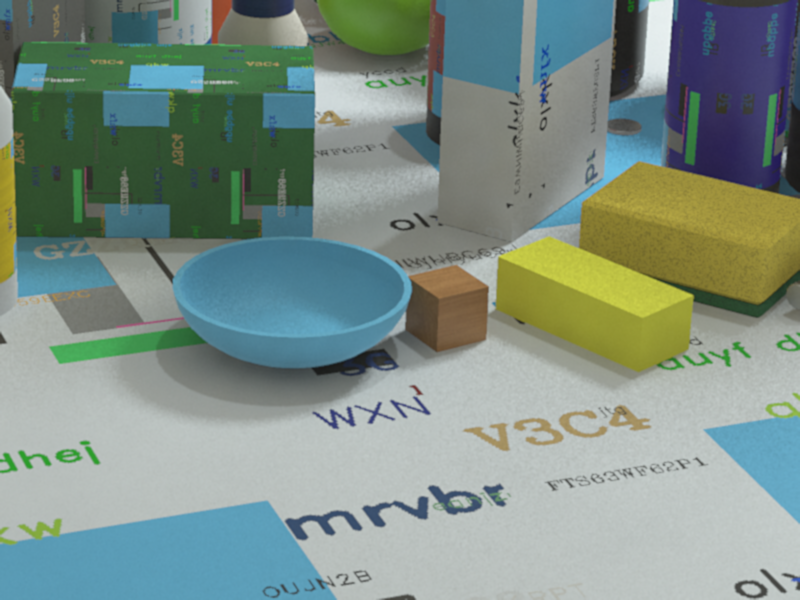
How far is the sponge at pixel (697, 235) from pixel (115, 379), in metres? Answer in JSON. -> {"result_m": 0.26}
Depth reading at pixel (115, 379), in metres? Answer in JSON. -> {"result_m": 1.15}
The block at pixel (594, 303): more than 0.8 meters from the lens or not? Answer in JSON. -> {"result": true}
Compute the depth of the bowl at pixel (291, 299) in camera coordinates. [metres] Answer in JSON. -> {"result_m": 1.21}
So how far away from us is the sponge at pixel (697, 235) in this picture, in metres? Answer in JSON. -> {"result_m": 1.22}
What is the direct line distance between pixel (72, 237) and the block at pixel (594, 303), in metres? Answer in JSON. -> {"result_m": 0.25}
